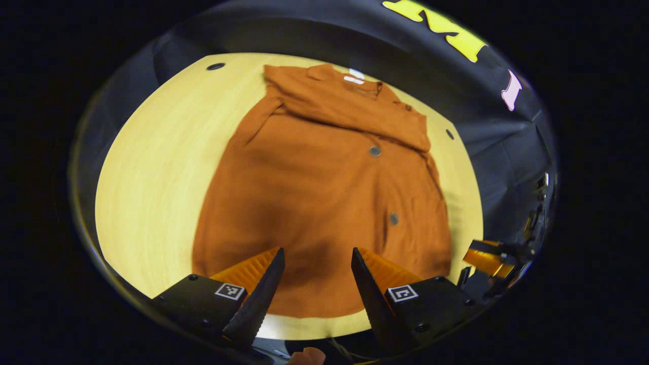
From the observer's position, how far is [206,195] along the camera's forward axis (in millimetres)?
146

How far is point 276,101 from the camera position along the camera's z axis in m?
0.207

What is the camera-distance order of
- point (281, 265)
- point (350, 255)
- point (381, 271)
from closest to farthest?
point (381, 271) < point (281, 265) < point (350, 255)

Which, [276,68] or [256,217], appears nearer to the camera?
[256,217]

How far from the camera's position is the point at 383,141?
23.7cm

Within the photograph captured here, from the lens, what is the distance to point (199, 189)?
15.1 cm

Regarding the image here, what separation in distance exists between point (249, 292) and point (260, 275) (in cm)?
2.2

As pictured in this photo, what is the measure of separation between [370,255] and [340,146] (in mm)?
156

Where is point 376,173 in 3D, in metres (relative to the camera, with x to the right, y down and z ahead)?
(0.074, -0.021, 0.212)

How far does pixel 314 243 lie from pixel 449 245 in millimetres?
239

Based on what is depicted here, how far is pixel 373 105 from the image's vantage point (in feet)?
0.789

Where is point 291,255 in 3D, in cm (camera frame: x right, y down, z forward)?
(-3.3, 8.1, 15.2)

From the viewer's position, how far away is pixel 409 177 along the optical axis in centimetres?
22.1

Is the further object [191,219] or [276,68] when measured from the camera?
[276,68]

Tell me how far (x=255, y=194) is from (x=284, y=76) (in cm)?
23.3

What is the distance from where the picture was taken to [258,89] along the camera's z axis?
228 millimetres

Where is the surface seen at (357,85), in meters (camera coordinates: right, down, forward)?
(0.087, -0.287, 0.328)

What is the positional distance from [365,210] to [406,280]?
0.382 feet

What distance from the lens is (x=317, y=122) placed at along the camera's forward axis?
216 mm

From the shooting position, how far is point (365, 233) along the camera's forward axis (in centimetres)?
17.8

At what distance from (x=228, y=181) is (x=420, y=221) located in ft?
0.852

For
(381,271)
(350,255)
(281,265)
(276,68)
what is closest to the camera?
(381,271)

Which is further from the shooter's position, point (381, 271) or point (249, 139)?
point (249, 139)
